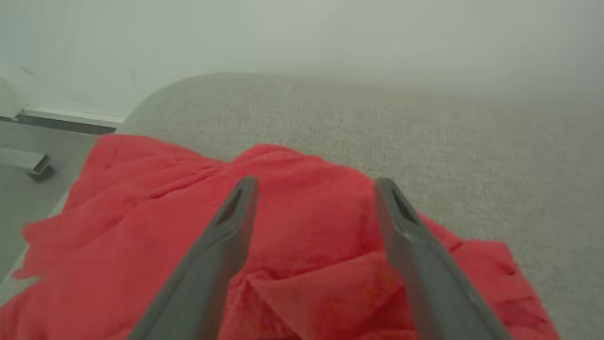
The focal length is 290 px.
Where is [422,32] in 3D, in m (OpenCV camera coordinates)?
(0.150, -0.172, 0.354)

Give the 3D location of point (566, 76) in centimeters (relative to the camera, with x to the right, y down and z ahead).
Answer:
(34.9, -12.4, 35.9)

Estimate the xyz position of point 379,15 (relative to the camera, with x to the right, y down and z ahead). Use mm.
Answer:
(95, -189, 349)

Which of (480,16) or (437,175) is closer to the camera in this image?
(437,175)

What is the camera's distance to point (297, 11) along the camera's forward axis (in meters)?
0.36

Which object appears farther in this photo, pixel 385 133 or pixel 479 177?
pixel 385 133

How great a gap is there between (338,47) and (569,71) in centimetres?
30.3

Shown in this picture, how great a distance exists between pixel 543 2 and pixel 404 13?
14.9 centimetres

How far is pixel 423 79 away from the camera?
40.2 cm

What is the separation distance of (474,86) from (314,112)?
0.32 m

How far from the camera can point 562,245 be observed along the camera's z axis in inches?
5.18

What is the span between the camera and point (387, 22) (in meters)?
0.35

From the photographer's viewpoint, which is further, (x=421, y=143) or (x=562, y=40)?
(x=562, y=40)

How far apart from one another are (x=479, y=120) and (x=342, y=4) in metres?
0.24

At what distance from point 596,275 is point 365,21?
337 mm

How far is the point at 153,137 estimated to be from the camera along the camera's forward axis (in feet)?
0.62

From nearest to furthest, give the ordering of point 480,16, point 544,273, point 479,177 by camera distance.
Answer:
point 544,273 → point 479,177 → point 480,16

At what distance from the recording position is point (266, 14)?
0.37 metres

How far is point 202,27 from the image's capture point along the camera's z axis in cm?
39.9

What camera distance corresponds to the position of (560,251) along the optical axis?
0.426 ft

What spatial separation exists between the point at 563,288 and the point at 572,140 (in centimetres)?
10.8

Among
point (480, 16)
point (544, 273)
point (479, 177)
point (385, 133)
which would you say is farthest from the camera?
point (480, 16)

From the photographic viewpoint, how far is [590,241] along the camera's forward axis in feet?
0.43
